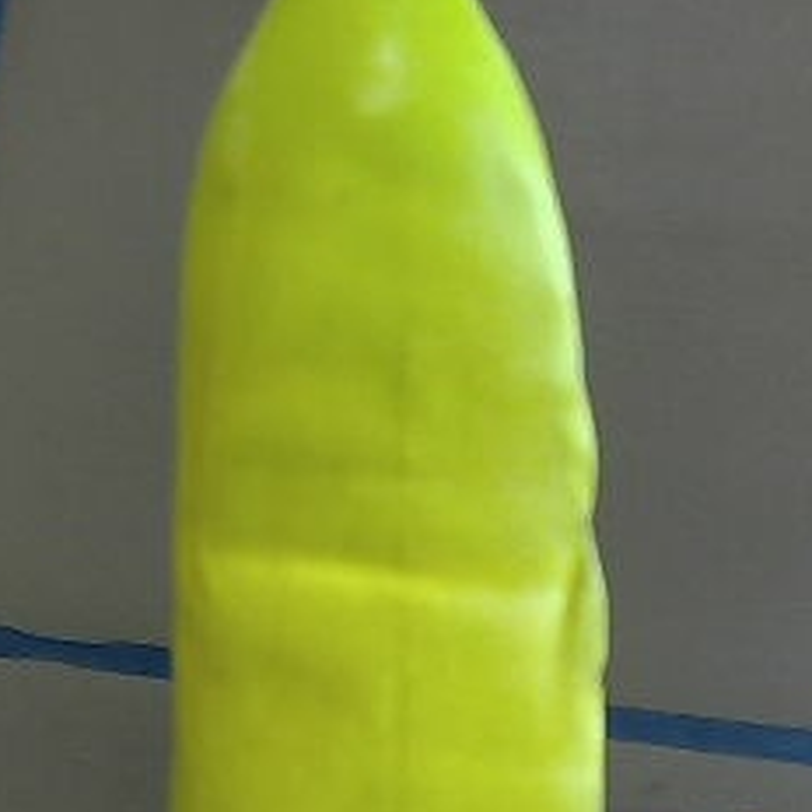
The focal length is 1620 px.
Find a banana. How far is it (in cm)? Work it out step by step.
Location: (393, 596)
Edge pixels: (175, 597), (602, 601)
Span in pixels = √((602 − 175)² + (601 − 597)²) = 427 px
Real span ≈ 3.1 cm
Depth = focal length × real span ÷ span in pixels = 1620 × 3.1 ÷ 427 = 11.8 cm
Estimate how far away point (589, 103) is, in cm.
52.5
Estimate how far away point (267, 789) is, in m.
0.114
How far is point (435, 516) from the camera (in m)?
0.112
